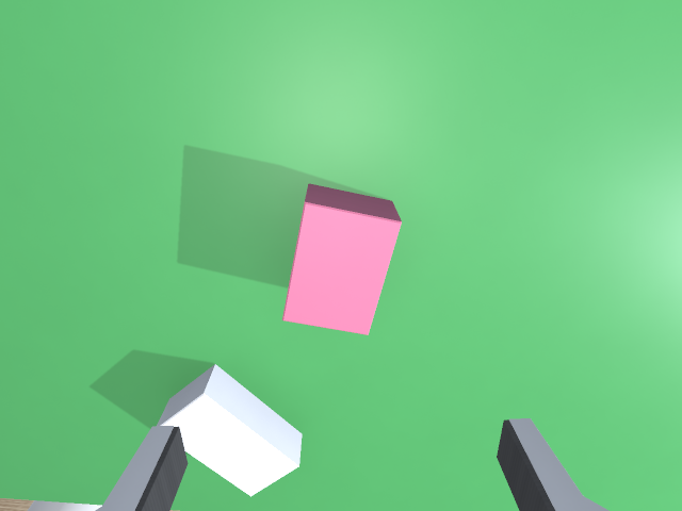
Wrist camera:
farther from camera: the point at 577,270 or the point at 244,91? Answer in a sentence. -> The point at 577,270 is farther.
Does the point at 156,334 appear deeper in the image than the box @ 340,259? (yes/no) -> Yes
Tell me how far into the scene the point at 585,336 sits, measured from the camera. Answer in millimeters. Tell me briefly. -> About 287 millimetres from the camera.
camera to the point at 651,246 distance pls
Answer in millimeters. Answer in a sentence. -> The point at 651,246 sits about 258 millimetres away.
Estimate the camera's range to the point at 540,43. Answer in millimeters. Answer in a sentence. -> The depth is 209 millimetres.
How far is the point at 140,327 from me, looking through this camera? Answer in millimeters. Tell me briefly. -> 276 millimetres or so.
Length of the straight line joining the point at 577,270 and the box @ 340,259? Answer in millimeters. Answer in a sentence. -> I'd say 162 millimetres.
